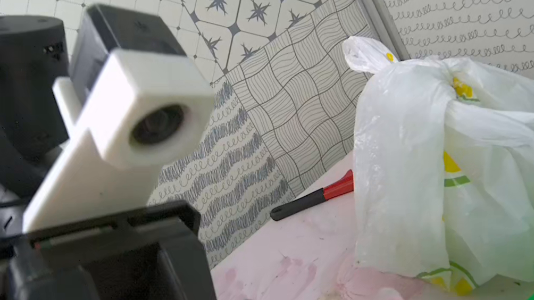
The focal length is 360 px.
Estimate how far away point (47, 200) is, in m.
0.131
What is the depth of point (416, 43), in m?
0.707
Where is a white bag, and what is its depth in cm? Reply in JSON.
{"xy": [404, 194], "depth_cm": 34.2}
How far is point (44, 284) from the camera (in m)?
0.114
